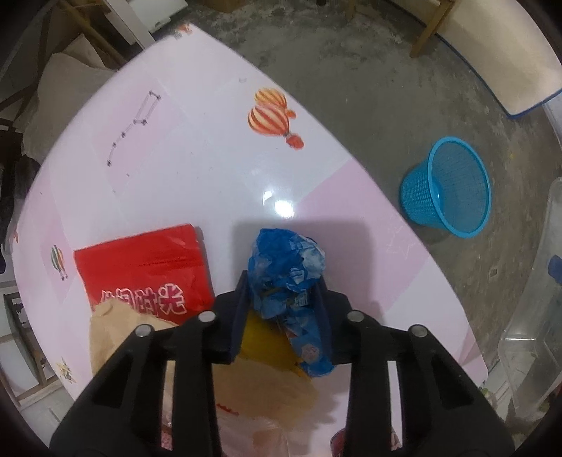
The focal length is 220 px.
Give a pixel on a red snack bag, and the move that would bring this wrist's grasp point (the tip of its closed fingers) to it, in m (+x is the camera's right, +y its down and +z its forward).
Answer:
(140, 270), offset (-0.098, -0.003, -0.008)

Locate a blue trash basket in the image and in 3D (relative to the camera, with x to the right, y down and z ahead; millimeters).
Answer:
(448, 186), at (524, -120, 528)

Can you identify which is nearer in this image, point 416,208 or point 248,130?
point 248,130

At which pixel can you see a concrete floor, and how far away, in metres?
(351, 63), 0.614 metres

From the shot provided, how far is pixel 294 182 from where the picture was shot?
141mm

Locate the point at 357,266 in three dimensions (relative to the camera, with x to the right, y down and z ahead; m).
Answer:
(0.050, 0.029, 0.137)

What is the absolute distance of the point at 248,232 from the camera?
0.458 ft

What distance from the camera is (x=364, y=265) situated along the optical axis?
13.8 centimetres

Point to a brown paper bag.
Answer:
[256,386]

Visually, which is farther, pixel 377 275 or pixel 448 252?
pixel 448 252

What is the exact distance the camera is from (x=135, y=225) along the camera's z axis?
144 mm

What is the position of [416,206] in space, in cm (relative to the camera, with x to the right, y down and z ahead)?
(35.3, -4.6, 49.4)

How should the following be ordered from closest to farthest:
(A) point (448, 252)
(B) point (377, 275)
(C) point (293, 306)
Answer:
(C) point (293, 306)
(B) point (377, 275)
(A) point (448, 252)

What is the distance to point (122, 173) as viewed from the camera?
0.479 ft

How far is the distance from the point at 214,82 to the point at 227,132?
55 millimetres

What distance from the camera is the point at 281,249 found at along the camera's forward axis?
10.6 centimetres

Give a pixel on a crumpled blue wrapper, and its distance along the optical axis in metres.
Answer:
(286, 264), 0.103 metres

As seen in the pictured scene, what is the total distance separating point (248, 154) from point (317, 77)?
0.68 meters

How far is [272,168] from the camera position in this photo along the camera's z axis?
14.1 centimetres

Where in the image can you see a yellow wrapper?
(266, 341)

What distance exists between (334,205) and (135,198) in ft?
0.50

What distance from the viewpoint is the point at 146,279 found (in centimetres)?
12.3

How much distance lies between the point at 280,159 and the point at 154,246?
0.10 meters
